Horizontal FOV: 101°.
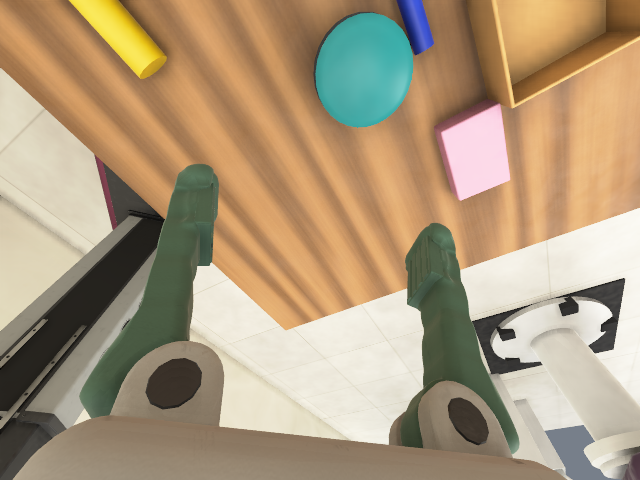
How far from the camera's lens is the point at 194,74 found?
22.9 cm

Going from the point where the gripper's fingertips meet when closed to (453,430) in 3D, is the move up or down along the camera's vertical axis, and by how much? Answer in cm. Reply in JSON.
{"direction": "down", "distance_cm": 5.3}

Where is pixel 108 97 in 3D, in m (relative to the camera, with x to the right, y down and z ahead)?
(-0.193, -0.130, 0.241)

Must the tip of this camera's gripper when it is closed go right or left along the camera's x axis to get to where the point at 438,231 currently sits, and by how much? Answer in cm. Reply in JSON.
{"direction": "right", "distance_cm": 5.6}

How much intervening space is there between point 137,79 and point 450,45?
26.9 cm

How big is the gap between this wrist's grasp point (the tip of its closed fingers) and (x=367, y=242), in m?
0.212

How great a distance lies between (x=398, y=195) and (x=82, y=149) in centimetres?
132.0

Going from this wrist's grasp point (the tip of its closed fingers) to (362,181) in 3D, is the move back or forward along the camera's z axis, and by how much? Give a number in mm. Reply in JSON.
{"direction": "forward", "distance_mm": 152}

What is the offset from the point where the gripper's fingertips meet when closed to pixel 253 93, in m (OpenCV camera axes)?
(-0.061, -0.121, 0.102)

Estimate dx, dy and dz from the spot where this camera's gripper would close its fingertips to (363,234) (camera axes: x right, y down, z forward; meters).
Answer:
(0.054, 0.004, 0.195)

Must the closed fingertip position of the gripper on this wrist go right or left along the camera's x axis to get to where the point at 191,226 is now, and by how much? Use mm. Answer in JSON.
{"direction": "left", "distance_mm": 44}

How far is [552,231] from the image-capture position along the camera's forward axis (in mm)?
325

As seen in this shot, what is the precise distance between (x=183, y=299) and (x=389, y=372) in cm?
235.3

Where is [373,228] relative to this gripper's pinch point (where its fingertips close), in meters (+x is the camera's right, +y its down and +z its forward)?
(0.065, -0.003, 0.189)

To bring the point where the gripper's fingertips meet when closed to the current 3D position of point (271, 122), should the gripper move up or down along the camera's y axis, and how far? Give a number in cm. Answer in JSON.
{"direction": "up", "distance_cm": 10.2}

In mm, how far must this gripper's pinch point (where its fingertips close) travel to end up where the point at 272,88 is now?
165

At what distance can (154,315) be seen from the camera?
62 millimetres

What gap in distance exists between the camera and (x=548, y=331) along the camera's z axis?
1.611 metres

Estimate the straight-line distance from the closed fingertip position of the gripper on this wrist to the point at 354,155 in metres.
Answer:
0.159

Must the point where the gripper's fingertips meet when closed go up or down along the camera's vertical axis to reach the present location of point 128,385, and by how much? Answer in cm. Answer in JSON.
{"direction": "down", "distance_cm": 3.8}
